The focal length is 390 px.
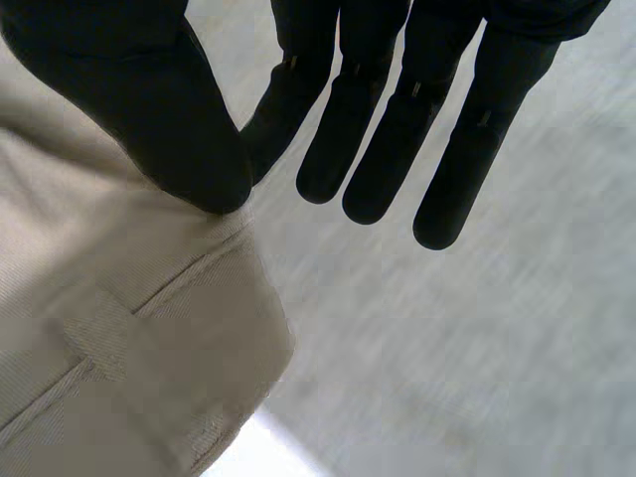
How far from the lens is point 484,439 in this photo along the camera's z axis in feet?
1.579

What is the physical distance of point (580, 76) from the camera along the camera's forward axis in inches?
19.12

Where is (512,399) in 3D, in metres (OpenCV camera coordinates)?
(0.244, 0.203, 0.478)

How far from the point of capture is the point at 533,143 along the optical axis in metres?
0.495

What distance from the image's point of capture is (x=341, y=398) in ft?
1.725

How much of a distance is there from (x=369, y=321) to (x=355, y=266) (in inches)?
2.96

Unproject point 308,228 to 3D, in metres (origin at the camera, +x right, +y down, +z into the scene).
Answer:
(-0.008, -0.010, 0.554)

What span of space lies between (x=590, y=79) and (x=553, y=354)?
13.54 inches

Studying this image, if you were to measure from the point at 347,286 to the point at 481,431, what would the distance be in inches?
9.62

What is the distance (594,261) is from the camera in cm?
46.8

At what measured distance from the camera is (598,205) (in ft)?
1.547

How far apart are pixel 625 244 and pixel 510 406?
0.238m

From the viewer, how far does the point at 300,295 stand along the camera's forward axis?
550 millimetres

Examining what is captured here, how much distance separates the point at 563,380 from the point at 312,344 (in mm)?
313

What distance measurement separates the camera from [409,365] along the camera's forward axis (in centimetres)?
50.8

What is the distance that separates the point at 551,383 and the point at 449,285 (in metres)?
0.164

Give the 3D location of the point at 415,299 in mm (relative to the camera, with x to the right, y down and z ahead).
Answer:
(132, 84, 512)

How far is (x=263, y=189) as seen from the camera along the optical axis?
22.66 inches
